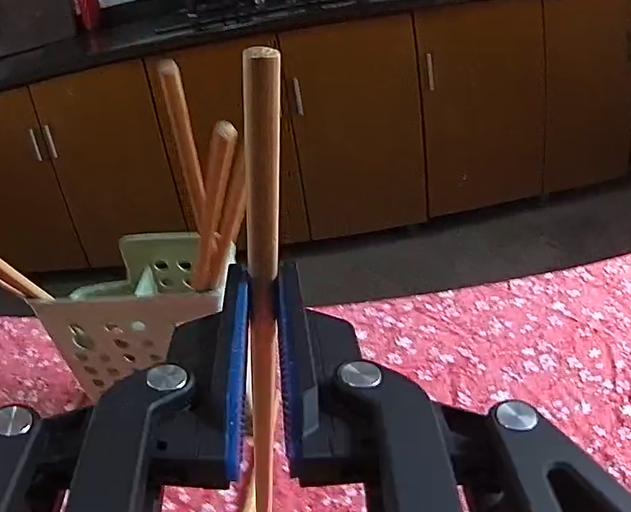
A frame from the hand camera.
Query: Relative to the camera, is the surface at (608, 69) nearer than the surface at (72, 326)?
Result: No.
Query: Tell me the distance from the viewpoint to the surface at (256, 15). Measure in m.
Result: 1.26 metres.
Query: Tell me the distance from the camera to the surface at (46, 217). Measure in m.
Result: 1.51 metres.
